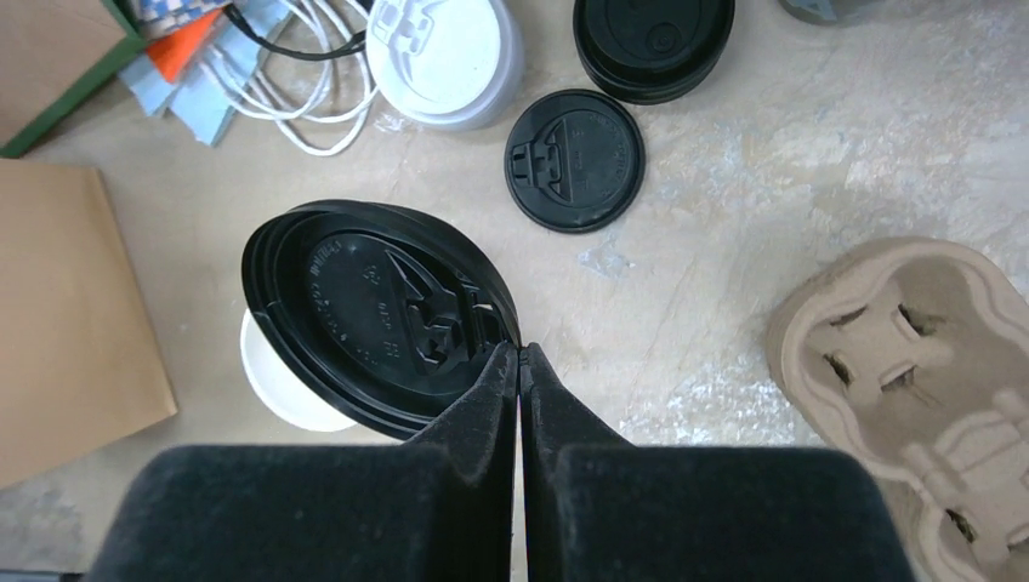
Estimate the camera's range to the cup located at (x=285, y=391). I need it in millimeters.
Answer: around 292 millimeters
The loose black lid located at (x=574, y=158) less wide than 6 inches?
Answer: yes
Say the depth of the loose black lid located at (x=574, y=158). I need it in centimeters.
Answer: around 32.5 centimeters
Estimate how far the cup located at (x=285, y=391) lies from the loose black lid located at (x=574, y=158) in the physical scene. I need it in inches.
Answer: around 8.5 inches
